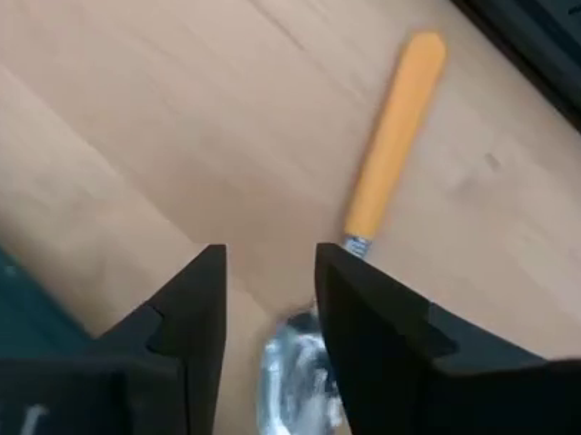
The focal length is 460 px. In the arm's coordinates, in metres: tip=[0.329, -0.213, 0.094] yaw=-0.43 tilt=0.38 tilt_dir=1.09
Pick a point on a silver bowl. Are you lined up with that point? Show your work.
Silver bowl: pixel (286, 352)
Where the gripper would land: (244, 228)
Error right in the picture ≈ 0.018 m
Error up in the picture ≈ -0.054 m
Picture right, in the arm's axes = (cos(yaw), sin(yaw)) = (cos(-0.43), sin(-0.43)) = (0.909, -0.417)
Picture up, in the arm's axes = (-sin(yaw), cos(yaw)) = (0.417, 0.909)
Move = error right × picture right + error up × picture up = 0.018 × (0.909, -0.417) + (-0.054) × (0.417, 0.909) = (-0.006, -0.057) m
New position = tip + move = (0.329, -0.213) + (-0.006, -0.057) = (0.323, -0.270) m
Length of the move = √((-0.006)² + (-0.057)²) = 0.057 m
Lined up (within 0.02 m)? 0.057 ≥ 0.02, so no
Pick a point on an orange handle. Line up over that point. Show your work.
Orange handle: pixel (391, 138)
Where the gripper would land: (244, 228)
Error right in the picture ≈ 0.064 m
Error up in the picture ≈ 0.040 m
Picture right, in the arm's axes = (cos(yaw), sin(yaw)) = (cos(-0.43), sin(-0.43)) = (0.909, -0.417)
Picture up, in the arm's axes = (-sin(yaw), cos(yaw)) = (0.417, 0.909)
Move = error right × picture right + error up × picture up = 0.064 × (0.909, -0.417) + 0.040 × (0.417, 0.909) = (0.075, 0.010) m
New position = tip + move = (0.329, -0.213) + (0.075, 0.010) = (0.404, -0.203) m
Length of the move = √(0.075² + 0.010²) = 0.076 m
Lined up already (within 0.02 m)? 0.076 ≥ 0.02, so no
